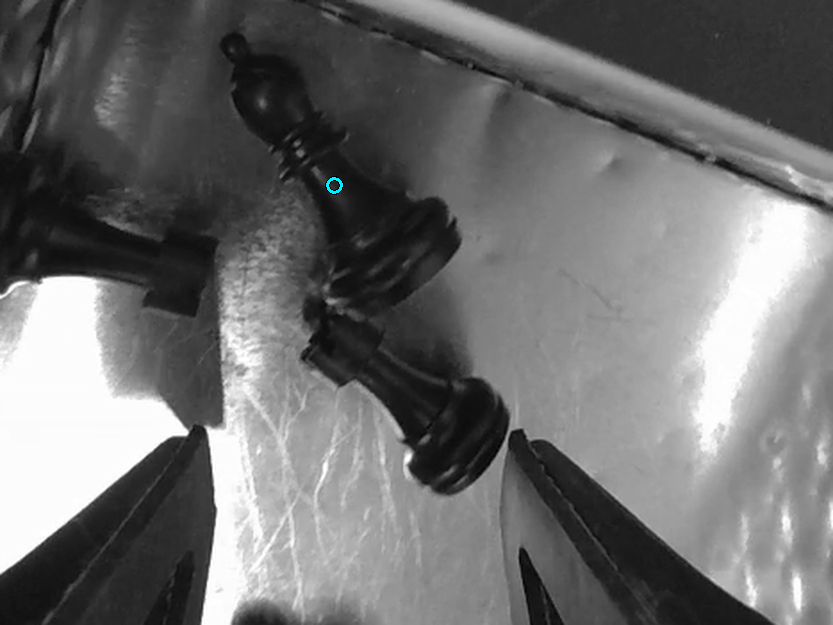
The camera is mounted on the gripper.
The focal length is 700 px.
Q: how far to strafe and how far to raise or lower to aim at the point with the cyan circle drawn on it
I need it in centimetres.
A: left 0, then up 4
